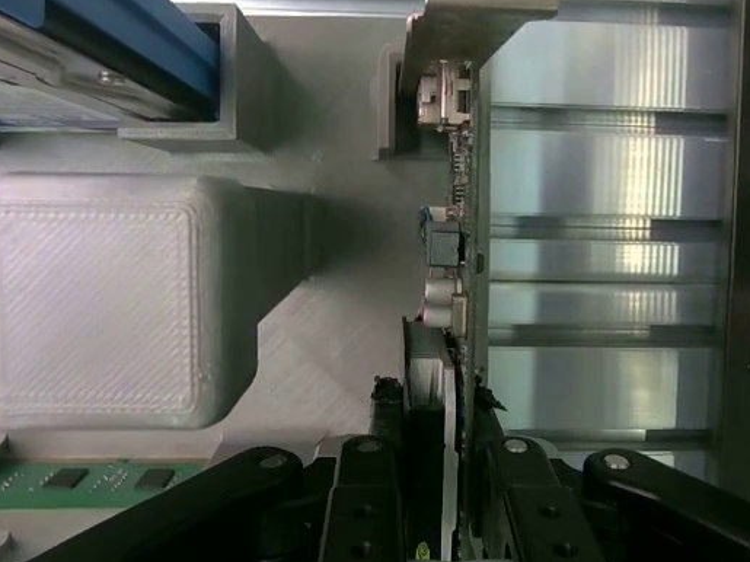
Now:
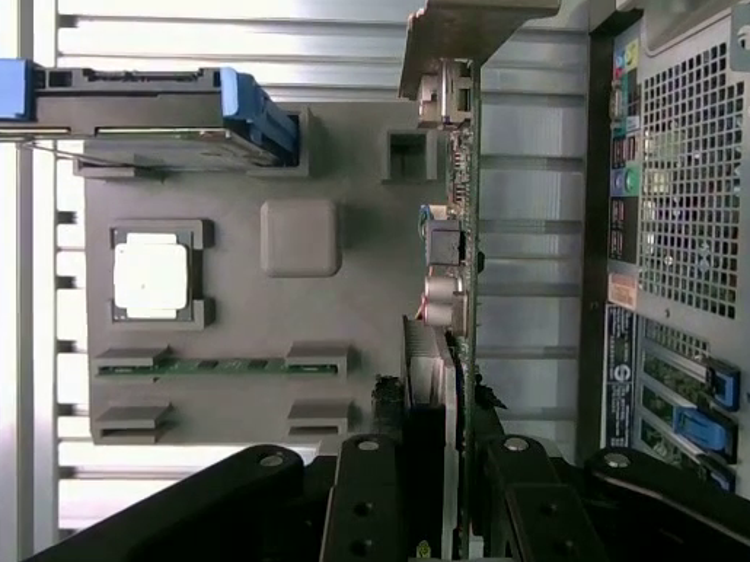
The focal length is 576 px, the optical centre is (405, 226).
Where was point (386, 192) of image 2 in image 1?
[385, 173]
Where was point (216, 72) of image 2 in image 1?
out of view
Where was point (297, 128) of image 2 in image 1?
[218, 50]
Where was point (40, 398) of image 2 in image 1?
out of view
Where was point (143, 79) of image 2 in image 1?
out of view
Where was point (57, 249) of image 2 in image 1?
out of view
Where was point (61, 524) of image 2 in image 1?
out of view
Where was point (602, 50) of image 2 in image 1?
out of view
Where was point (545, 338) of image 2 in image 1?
[654, 417]
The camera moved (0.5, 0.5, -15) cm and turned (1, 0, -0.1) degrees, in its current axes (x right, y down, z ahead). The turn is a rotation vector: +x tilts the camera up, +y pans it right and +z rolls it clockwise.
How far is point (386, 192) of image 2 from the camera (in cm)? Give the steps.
In image 1: (385, 173)
Lens distortion: small
With the camera's turn undone = (385, 173) rotated by (-1, 0, 0.1) degrees = (385, 183)
Parallax in y = 183 − 192 = -9 px, too small to triangulate
Estimated depth ≈ 35.1 cm
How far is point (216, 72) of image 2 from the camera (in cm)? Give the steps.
In image 1: out of view, so can't triangulate
Estimated depth ≈ 19.8 cm
